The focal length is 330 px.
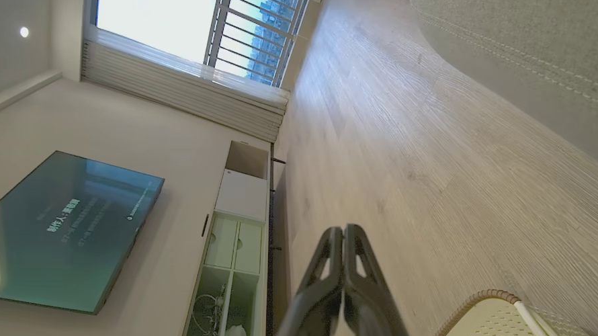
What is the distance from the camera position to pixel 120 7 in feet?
11.944

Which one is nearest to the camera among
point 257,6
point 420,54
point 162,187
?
point 420,54

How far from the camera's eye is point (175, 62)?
3833 millimetres

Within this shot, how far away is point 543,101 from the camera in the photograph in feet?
0.776

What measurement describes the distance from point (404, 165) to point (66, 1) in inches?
147.93

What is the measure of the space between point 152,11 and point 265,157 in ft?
6.816

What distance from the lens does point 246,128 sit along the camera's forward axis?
4099 millimetres

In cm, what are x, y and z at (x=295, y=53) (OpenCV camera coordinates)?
(-2.4, -127.6, 383.4)

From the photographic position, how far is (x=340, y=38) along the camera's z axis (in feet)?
7.586

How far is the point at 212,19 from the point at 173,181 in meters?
1.913

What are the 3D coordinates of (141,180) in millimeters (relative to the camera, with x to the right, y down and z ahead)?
(-1116, 95, 2542)

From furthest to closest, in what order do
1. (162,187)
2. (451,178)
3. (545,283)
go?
1. (162,187)
2. (451,178)
3. (545,283)

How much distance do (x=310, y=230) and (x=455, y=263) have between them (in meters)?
1.135

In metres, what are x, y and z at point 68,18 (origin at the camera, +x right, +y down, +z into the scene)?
(-2.171, -1.417, 3.454)

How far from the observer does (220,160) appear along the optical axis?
10.967 feet

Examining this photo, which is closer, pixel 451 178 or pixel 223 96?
pixel 451 178

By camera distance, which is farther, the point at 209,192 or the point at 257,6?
the point at 257,6

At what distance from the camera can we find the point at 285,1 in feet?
12.094

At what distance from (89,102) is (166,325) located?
102.35 inches

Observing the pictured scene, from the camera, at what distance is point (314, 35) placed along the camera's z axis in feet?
11.317

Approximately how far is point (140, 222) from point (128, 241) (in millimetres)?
173

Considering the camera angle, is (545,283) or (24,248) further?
(24,248)

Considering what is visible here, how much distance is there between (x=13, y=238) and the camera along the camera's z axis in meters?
1.816
